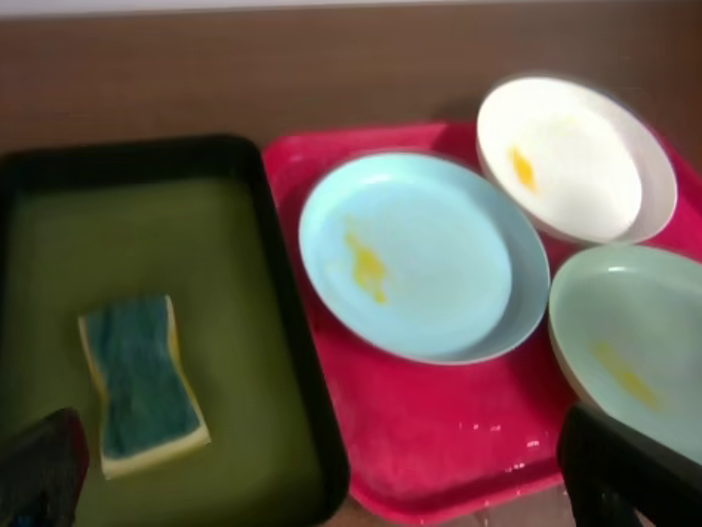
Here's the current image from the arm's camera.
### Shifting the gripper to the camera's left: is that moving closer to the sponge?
Yes.

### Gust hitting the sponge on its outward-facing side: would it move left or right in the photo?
Right.

